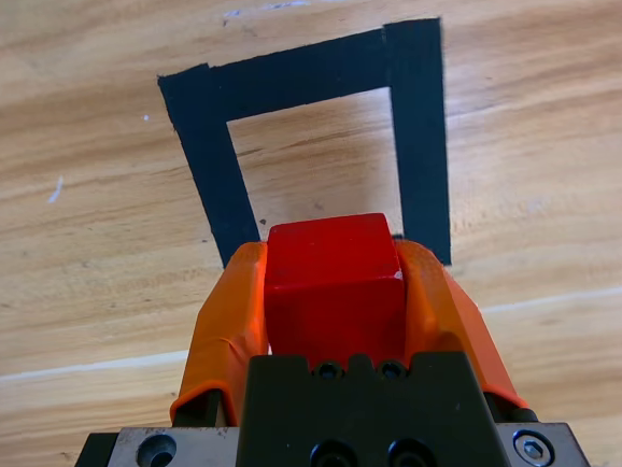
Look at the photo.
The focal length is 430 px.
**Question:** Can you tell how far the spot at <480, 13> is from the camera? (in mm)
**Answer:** Close to 144 mm.

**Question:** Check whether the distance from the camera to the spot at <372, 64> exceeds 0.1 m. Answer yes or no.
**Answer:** yes

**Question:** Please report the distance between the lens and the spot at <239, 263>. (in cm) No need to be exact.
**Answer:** Its depth is about 12 cm.

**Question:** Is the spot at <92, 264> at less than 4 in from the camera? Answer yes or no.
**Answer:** no

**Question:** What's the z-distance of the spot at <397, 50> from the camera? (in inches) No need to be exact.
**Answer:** I'd estimate 6 in.

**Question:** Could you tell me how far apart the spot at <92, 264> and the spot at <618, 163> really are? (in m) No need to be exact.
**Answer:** Looks like 0.23 m.

